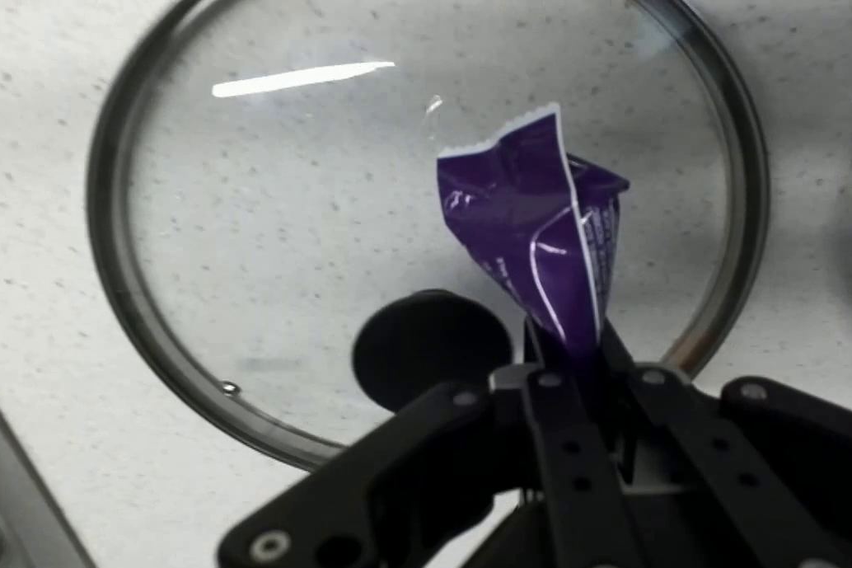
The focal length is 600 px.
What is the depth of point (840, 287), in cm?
28.5
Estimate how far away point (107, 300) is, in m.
0.255
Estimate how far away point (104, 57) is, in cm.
21.5
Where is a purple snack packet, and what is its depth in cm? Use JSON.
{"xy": [528, 196], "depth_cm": 14.0}
